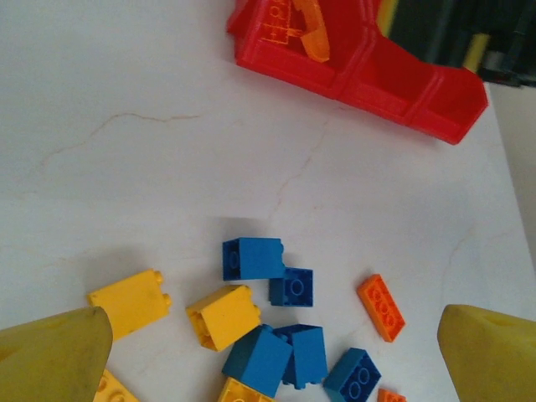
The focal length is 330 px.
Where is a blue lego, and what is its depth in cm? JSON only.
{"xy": [257, 359], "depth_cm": 23.5}
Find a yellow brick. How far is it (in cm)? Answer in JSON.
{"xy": [132, 301], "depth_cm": 19.9}
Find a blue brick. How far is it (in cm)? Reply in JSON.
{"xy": [249, 257], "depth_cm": 25.0}
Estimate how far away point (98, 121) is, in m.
0.24
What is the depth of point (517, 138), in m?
0.69
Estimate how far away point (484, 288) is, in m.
0.48
